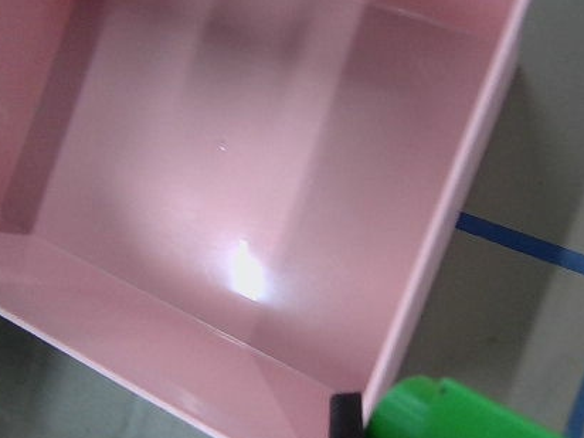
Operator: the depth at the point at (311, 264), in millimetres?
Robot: 396 millimetres
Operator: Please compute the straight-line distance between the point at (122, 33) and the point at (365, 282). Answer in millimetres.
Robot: 236 millimetres
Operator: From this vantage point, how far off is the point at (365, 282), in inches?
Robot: 15.1 inches
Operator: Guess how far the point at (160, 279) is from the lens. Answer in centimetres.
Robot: 43.4 centimetres
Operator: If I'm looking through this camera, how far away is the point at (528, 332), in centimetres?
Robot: 35.1 centimetres
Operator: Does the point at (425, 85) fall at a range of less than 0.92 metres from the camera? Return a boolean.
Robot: true
